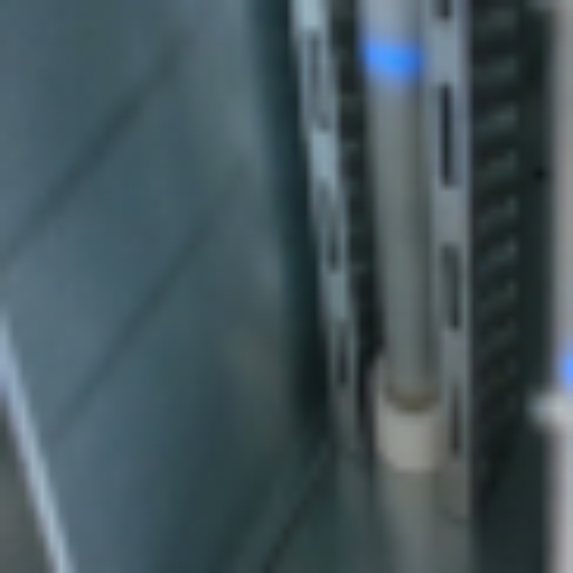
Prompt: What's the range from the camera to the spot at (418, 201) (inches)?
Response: Around 8.0 in.

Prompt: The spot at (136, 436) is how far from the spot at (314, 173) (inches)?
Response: Around 2.0 in.

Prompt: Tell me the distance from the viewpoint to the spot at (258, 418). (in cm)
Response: Around 21.6 cm.

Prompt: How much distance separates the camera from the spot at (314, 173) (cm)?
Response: Around 20.8 cm.

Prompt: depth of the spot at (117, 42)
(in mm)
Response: Around 161 mm.

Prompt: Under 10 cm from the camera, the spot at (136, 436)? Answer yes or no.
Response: No.

